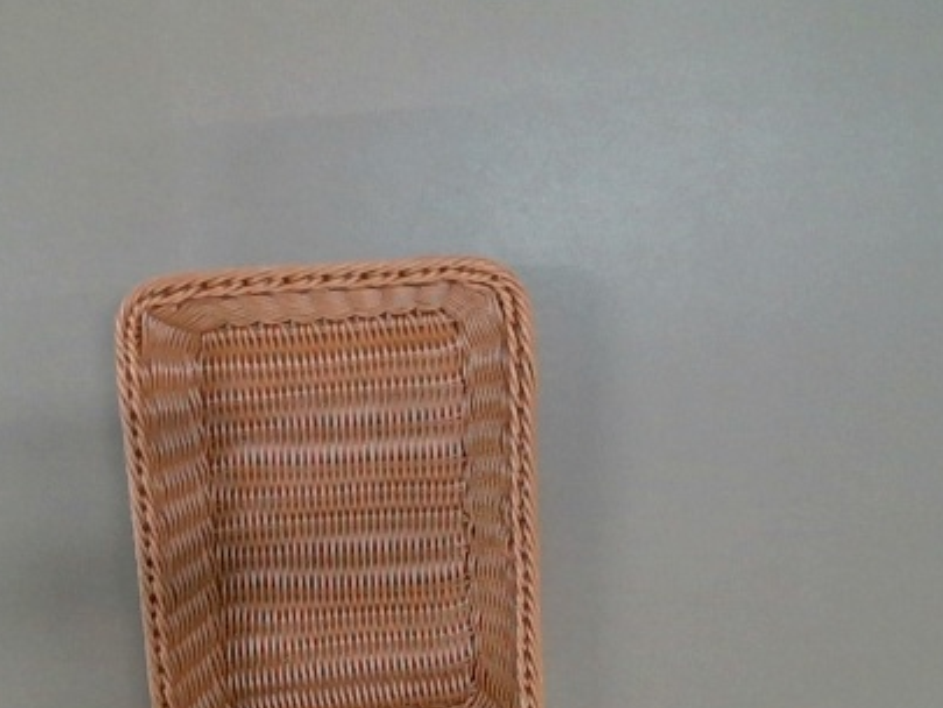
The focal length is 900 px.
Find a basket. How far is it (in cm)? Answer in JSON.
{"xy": [331, 527], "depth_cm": 59.7}
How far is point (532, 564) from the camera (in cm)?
54.3
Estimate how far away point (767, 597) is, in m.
0.602
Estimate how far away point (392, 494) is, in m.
0.592
